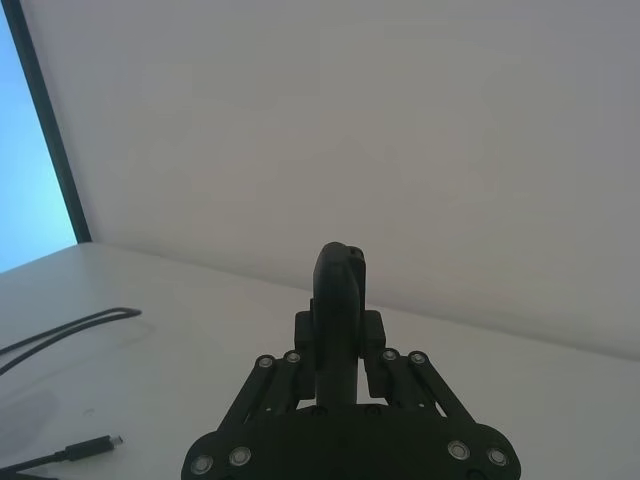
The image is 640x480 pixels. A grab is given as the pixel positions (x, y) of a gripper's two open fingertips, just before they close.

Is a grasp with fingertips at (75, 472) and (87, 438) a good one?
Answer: Yes

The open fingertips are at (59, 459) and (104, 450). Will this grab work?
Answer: No

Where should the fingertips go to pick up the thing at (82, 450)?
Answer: [[87, 470], [101, 433]]

